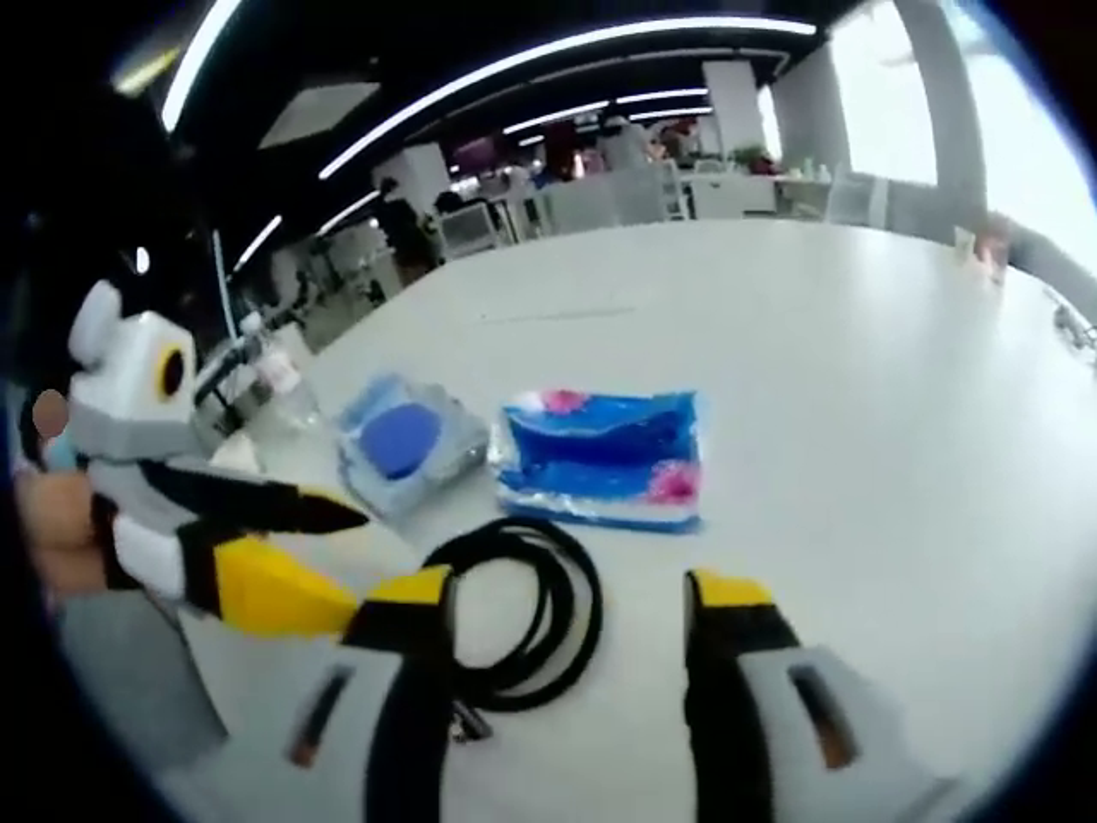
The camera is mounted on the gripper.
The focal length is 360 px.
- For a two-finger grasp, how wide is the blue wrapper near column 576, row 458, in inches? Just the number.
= 5.2
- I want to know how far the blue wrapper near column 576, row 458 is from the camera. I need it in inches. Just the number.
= 9.0
